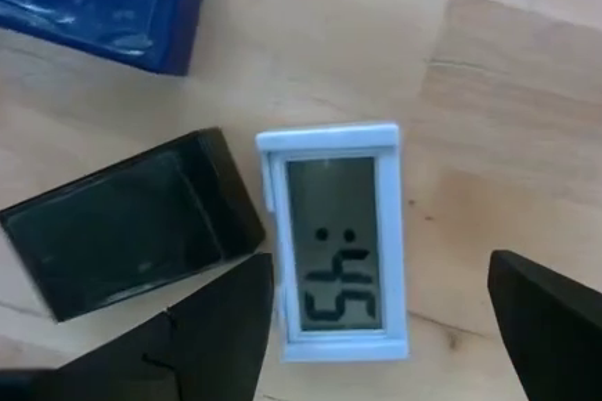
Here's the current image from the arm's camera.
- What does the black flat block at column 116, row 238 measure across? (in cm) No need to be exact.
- 3 centimetres
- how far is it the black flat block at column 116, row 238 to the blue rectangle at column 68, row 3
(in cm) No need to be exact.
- 6 centimetres
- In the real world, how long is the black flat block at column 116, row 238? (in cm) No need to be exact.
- 6 centimetres
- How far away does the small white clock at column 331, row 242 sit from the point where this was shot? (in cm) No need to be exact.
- 12 centimetres
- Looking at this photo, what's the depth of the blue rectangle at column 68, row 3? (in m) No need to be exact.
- 0.10 metres
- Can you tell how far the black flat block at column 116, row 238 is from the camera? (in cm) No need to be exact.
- 12 centimetres
